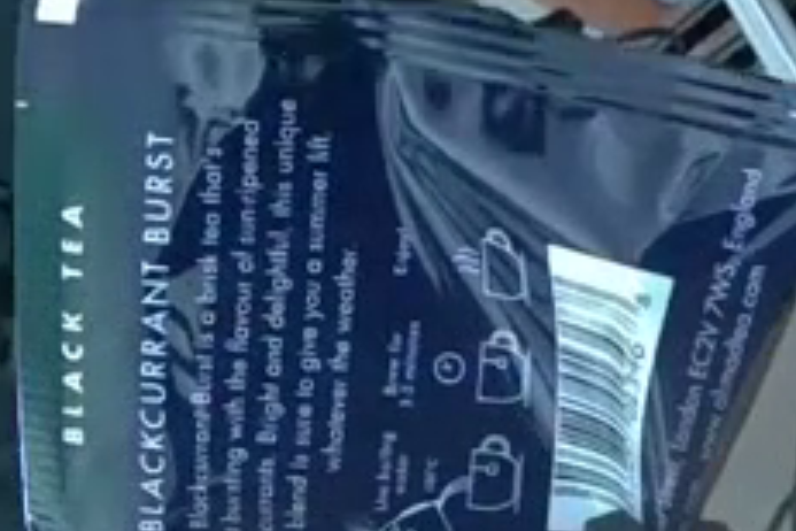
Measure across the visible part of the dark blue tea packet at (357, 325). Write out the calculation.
True size ≈ 7.8 cm
Edges: (17, 293), (758, 364)
Size in pixels = sqrt((758 - 17)^2 + (364 - 293)^2) = 744 px
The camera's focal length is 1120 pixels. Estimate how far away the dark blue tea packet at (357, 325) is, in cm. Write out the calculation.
Distance = focal length * true size / size in pixels = 1120 * 7.8 / 744 = 11.7 cm
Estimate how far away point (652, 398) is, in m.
0.12
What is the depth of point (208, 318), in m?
0.12
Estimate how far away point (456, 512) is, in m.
0.12
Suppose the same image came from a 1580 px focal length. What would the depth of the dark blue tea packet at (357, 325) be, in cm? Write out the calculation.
Distance = focal length * true size / size in pixels = 1580 * 7.8 / 744 = 16.6 cm
